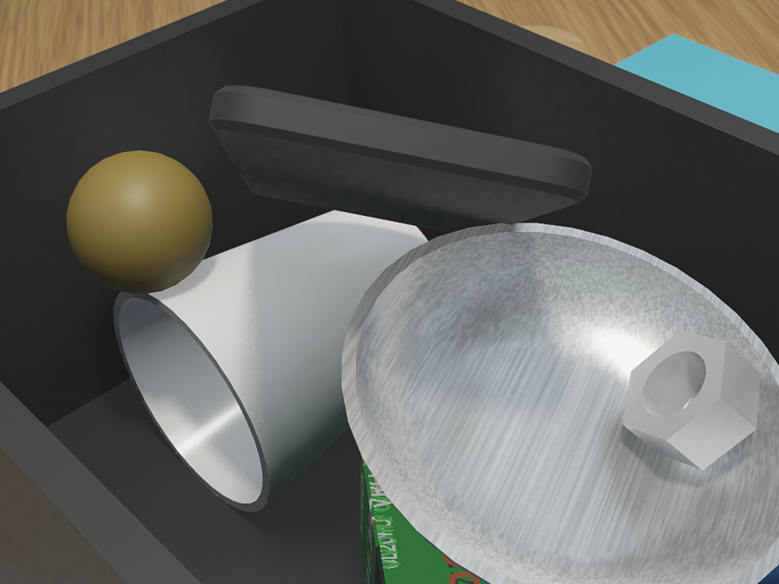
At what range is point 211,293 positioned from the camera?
327 mm

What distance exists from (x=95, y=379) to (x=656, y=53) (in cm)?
26.6

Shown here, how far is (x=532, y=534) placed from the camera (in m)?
0.246

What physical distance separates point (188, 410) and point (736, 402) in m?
0.194

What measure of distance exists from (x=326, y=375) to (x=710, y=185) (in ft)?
0.391

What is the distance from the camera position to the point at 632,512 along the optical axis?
254 millimetres

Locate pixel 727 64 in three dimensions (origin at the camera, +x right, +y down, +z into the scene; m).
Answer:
(0.140, -0.094, 0.478)

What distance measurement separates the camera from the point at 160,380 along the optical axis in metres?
0.377

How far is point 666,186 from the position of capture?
32.6cm

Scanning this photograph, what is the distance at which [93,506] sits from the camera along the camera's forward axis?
213 millimetres

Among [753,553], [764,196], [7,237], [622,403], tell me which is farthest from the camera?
[7,237]

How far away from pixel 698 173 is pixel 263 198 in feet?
0.540

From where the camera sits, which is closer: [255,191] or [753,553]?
[753,553]

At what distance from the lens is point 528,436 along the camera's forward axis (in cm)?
26.3

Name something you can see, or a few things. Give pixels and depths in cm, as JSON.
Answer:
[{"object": "phone", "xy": [390, 163], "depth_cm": 20.5}, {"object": "ball", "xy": [139, 222], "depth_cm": 30.3}]

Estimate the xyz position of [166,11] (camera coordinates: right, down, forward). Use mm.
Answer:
(-125, -158, 651)

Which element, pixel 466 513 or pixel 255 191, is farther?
pixel 255 191

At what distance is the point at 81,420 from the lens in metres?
0.396
